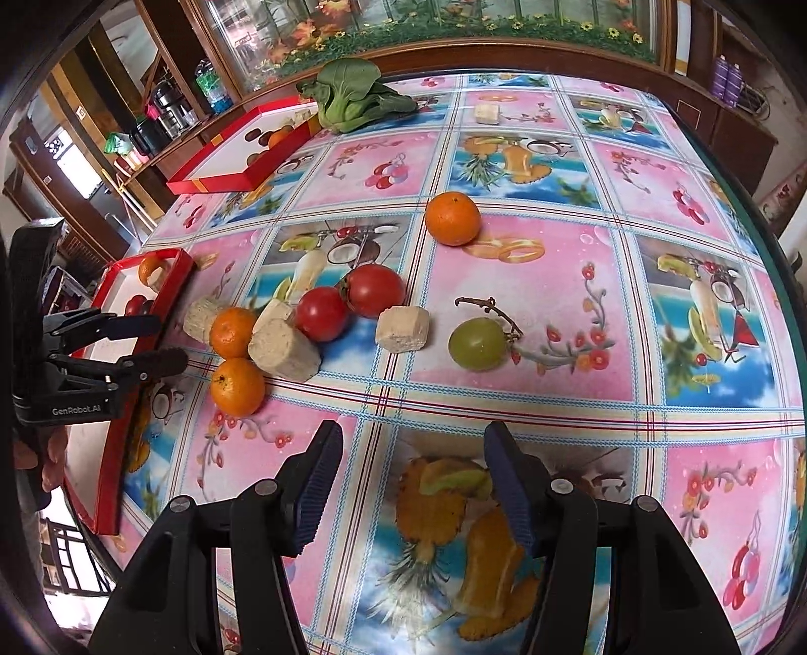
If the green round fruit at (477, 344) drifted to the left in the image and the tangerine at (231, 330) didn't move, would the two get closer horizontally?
yes
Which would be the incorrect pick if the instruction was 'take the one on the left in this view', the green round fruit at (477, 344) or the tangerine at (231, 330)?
the green round fruit
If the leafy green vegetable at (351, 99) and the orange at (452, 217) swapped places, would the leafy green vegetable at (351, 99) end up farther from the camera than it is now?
no
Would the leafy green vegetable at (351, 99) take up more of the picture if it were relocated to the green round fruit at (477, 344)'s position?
yes
